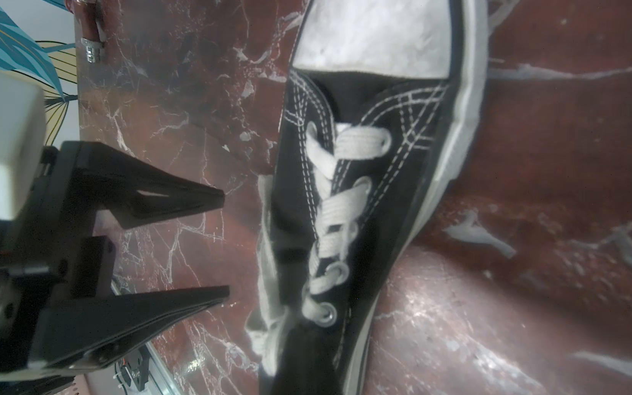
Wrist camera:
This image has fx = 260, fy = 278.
1. Where along the depth axis is the point at (535, 177), counting from the camera? No need to be exact. Say it as you would aloud.
Four inches.
2. Pick the farther one: the point at (385, 332) or the point at (214, 110).
The point at (214, 110).
3. What's the depth of the point at (588, 245) in this frame? No need to be exact. Say it as you would aloud.
Four inches.
4. What's the depth of the point at (139, 119) in this frame? No need to be exact. Say it as you would aloud.
Twelve inches.
5. Of the point at (195, 121) and the point at (303, 144), which one is farther from the camera?
The point at (195, 121).
